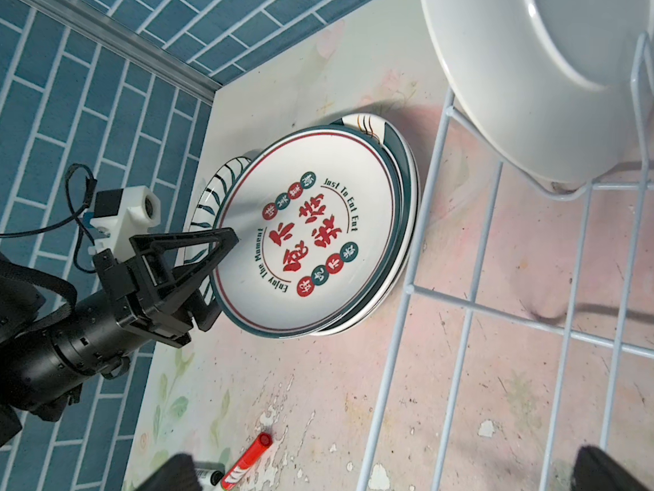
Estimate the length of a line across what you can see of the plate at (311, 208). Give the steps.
Real size ≈ 20.5 cm
Opposite edges: (245, 330), (365, 135)
Apparent size = sqrt((365 - 245)^2 + (330 - 135)^2) = 229 px
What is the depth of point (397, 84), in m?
0.393
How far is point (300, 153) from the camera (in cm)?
41.4
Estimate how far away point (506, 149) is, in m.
0.180
